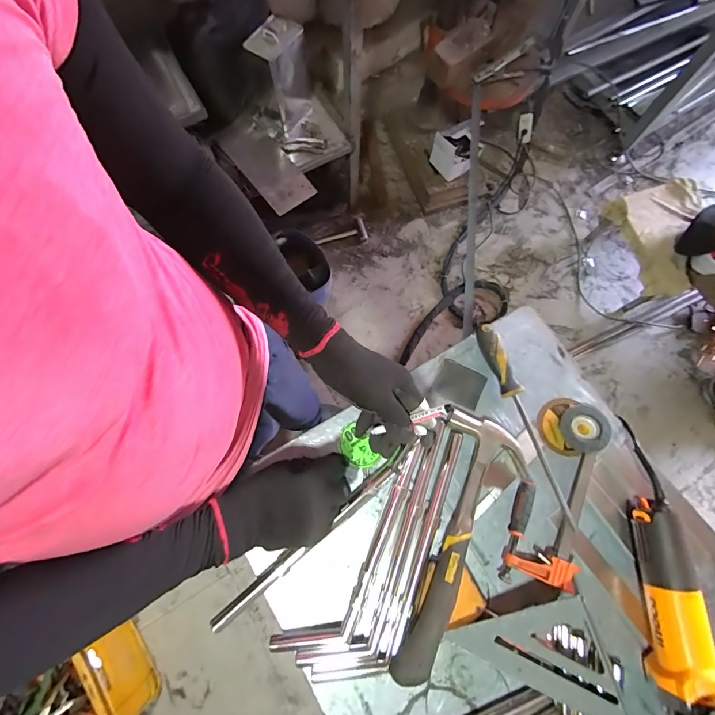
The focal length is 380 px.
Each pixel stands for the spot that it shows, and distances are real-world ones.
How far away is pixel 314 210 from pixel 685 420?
171.5 centimetres

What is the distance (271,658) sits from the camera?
131.2 cm

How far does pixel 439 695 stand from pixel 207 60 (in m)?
1.526

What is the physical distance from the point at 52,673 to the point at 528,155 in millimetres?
2709

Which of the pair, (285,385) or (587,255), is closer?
(285,385)

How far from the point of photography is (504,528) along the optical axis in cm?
52.0

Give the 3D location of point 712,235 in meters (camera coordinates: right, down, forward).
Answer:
(1.152, -0.397, 1.222)

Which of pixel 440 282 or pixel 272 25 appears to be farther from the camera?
pixel 440 282

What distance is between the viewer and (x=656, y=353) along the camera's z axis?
1524 mm

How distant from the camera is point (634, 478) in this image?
54.1 cm

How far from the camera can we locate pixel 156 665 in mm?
1268

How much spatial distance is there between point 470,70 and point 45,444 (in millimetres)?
1481

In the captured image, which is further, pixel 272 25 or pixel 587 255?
pixel 587 255

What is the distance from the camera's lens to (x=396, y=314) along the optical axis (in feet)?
5.189

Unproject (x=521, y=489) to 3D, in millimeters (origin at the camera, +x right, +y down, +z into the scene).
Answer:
(226, 183, 520)

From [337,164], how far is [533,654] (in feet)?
5.748

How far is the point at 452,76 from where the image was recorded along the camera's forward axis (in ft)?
3.741

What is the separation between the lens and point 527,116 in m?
1.655

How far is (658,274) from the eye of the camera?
4.433 feet

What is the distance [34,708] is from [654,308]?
8.380 feet

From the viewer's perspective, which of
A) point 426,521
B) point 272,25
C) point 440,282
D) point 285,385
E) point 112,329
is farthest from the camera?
point 440,282

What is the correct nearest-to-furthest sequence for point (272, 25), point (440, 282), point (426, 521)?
point (426, 521) < point (272, 25) < point (440, 282)

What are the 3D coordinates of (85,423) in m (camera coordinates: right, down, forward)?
(-0.165, 0.040, 0.228)
